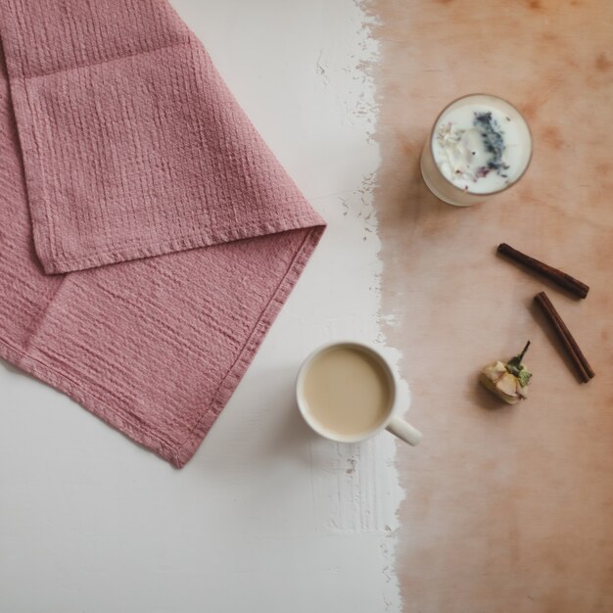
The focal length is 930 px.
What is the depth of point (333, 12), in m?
0.807
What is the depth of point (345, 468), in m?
0.795
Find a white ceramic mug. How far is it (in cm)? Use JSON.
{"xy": [392, 408], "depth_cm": 74.6}
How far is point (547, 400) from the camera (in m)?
0.805
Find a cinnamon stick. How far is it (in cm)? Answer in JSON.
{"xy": [565, 337], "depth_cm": 79.9}
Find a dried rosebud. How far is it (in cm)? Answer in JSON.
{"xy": [507, 378], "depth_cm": 78.4}
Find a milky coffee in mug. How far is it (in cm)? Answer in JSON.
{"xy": [351, 394], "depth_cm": 75.9}
